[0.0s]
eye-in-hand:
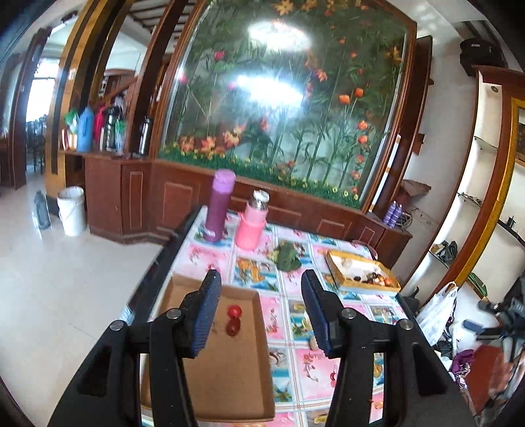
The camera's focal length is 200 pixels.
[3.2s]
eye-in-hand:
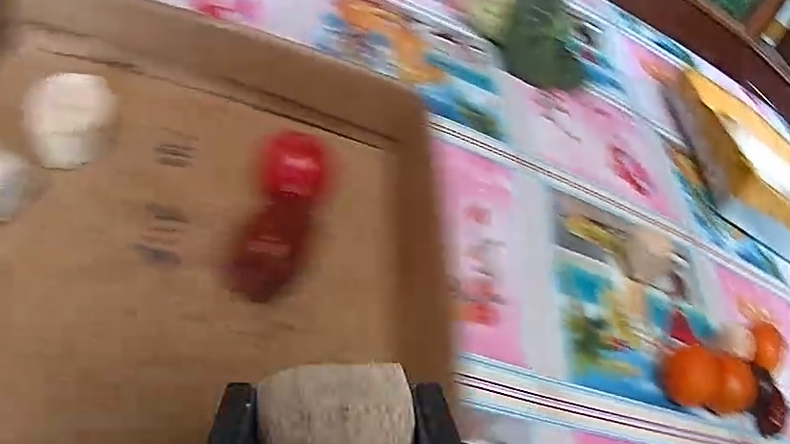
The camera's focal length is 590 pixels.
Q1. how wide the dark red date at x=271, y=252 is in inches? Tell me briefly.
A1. Maybe 0.9 in.

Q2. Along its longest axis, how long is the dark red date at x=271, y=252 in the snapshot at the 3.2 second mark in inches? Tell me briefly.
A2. It's about 1.6 in long.

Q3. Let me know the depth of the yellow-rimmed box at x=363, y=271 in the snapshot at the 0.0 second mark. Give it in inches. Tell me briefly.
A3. Roughly 28.6 in.

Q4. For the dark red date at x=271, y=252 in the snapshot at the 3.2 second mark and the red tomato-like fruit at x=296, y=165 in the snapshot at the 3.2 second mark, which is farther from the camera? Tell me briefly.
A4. Looks like the red tomato-like fruit.

